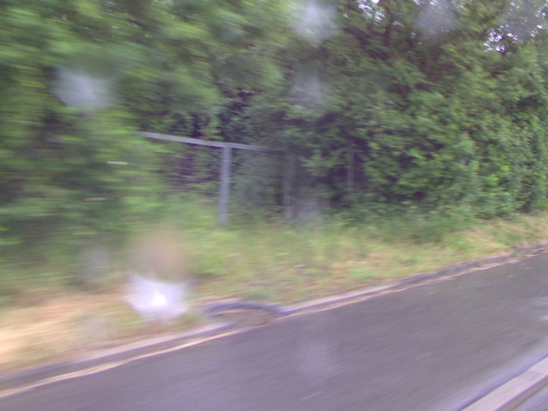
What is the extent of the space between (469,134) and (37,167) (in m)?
8.25

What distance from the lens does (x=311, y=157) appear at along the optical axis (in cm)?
1190

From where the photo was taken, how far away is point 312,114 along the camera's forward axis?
10.8 metres

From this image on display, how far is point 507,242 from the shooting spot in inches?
410

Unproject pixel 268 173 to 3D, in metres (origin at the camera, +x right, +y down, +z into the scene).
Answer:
(-0.13, -0.71, 12.12)

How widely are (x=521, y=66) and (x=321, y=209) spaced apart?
5000mm

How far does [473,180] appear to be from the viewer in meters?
10.6

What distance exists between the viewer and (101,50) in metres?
5.10

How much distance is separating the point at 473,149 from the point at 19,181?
8336 millimetres

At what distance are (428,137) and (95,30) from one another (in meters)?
6.86

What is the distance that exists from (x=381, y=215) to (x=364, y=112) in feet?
6.68

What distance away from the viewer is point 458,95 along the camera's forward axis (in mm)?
10788

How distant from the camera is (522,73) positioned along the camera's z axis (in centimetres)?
1168

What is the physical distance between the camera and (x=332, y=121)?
12262 millimetres

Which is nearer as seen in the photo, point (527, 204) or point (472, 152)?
point (472, 152)

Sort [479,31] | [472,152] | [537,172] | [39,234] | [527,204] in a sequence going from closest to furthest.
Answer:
[39,234] → [472,152] → [537,172] → [527,204] → [479,31]

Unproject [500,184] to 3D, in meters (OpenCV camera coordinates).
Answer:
(4.55, -0.44, 11.47)

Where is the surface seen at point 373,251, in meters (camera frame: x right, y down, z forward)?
(1.59, 0.70, 9.01)

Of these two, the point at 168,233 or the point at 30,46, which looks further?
the point at 168,233

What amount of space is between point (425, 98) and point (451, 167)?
1.44 meters

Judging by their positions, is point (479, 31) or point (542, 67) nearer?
point (542, 67)

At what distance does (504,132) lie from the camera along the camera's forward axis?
12.0 meters

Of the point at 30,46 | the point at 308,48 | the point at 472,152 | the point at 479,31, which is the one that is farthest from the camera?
the point at 479,31
